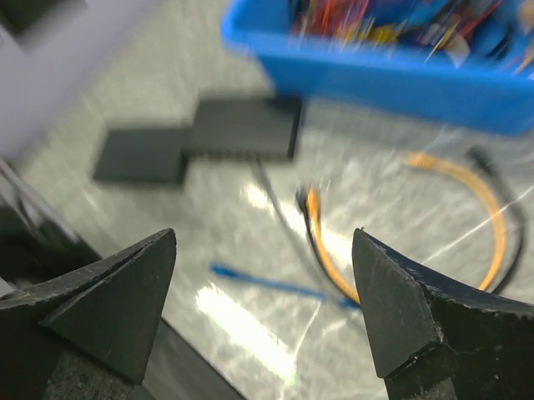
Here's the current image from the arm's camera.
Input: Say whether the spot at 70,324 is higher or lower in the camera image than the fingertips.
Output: lower
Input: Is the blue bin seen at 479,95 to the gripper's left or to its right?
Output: right
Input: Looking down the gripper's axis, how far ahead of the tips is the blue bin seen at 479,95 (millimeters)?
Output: 198
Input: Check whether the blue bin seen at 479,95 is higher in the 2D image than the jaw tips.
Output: yes
